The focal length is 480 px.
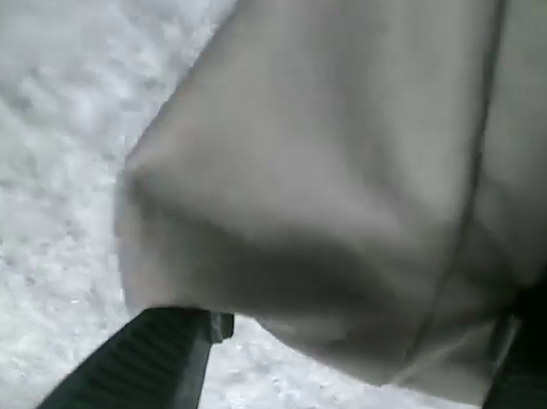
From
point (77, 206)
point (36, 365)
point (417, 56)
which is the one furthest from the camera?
point (36, 365)

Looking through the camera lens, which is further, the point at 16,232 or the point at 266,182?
the point at 16,232

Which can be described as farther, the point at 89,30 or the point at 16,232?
the point at 16,232

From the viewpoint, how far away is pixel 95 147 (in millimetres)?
112

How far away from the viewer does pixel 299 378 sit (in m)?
0.155

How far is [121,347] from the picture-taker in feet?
0.313

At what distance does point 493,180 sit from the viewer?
9.4 centimetres

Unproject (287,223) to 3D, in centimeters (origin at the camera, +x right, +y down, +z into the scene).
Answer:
(0.3, 0.4, 10.8)

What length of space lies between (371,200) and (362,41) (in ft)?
0.108

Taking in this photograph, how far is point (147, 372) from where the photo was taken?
0.091 metres

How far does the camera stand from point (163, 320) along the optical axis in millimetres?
106

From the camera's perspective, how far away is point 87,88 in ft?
0.336

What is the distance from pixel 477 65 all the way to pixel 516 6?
0.034 feet

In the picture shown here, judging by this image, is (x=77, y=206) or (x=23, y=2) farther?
(x=77, y=206)

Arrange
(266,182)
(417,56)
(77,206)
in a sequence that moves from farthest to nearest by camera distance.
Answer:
(77,206) → (266,182) → (417,56)

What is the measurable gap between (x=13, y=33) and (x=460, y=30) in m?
0.085

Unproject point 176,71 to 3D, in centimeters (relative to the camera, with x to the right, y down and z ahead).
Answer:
(-1.9, -2.7, 9.6)

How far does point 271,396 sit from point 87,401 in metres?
0.095

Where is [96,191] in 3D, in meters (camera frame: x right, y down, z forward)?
(-0.044, -0.003, 0.120)

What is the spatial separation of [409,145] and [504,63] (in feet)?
0.069

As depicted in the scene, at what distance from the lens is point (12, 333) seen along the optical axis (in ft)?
0.559

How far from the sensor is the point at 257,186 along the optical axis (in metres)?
0.105
